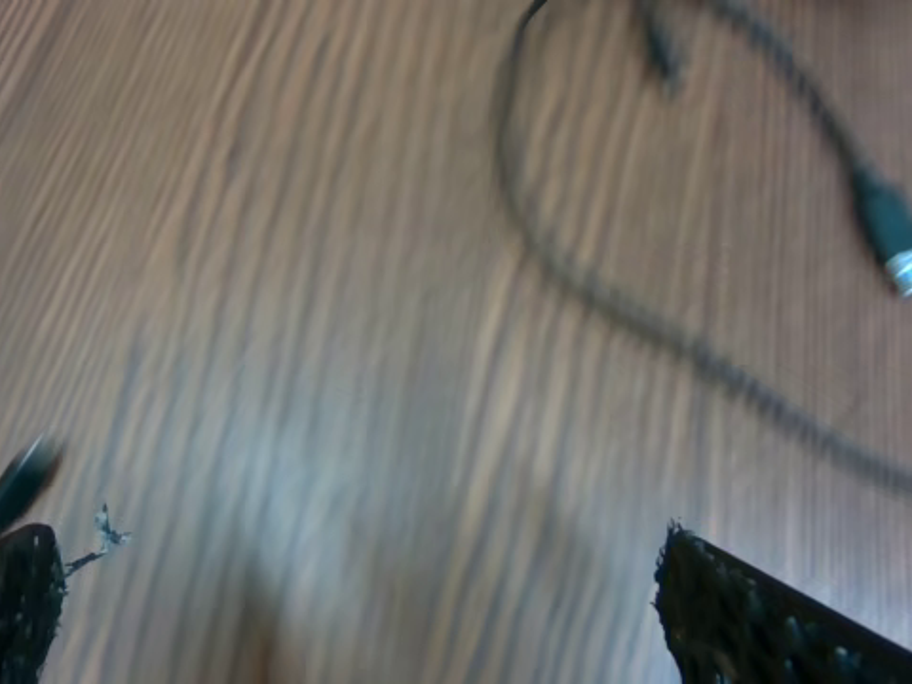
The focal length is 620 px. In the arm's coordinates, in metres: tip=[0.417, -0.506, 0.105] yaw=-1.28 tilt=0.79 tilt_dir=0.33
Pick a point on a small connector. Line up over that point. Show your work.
Small connector: pixel (909, 255)
Going straight down, the gripper lands at: (378, 558)
Gap right in the picture: about 0.186 m
Gap up in the picture: about 0.102 m
Picture right, in the arm's axes = (cos(yaw), sin(yaw)) = (cos(-1.28), sin(-1.28)) = (0.287, -0.958)
Picture up, in the arm's axes = (-sin(yaw), cos(yaw)) = (0.958, 0.287)
Move = gap right * picture right + gap up * picture up = 0.186 * (0.287, -0.958) + 0.102 * (0.958, 0.287) = (0.151, -0.149) m
New position = tip + move = (0.417, -0.506) + (0.151, -0.149) = (0.568, -0.655) m
Length of the move = sqrt(0.151^2 + (-0.149)^2) = 0.212 m
Lined up already (within 0.02 m)? 0.212 >= 0.02, so no
